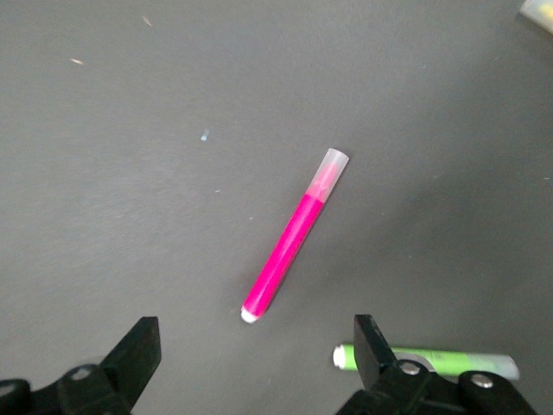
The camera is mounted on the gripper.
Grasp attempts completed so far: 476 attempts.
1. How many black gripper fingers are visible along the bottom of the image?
Two black gripper fingers are visible.
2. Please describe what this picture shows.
The picture shows a pink marker and a green marker lying on a grey surface, with black gripper fingers at the lower edge and part of a pale object in the upper right corner.
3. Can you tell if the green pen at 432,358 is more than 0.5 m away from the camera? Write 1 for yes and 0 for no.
0
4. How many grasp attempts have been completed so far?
A total of 476 grasp attempts have been completed so far.
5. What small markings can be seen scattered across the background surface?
The surface is scattered with small, pale specks.
